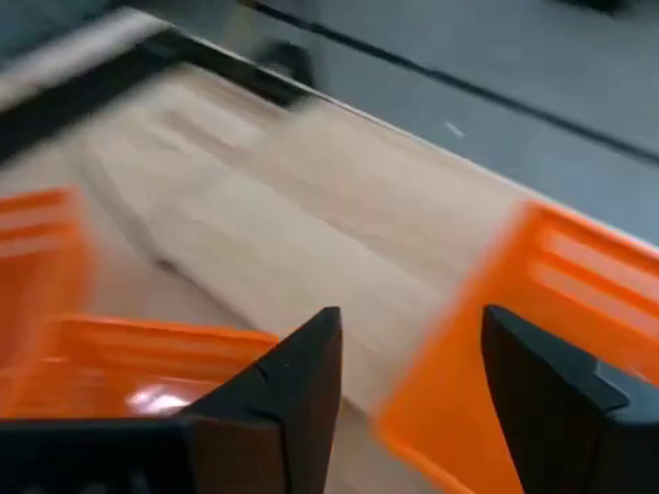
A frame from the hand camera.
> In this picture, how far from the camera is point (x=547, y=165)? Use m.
1.49 metres
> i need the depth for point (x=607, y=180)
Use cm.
141 centimetres
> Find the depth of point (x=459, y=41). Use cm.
206 centimetres
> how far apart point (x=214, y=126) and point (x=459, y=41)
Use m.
1.94 metres
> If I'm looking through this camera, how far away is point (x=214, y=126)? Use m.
0.47 metres
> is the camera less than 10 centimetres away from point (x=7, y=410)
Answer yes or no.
No
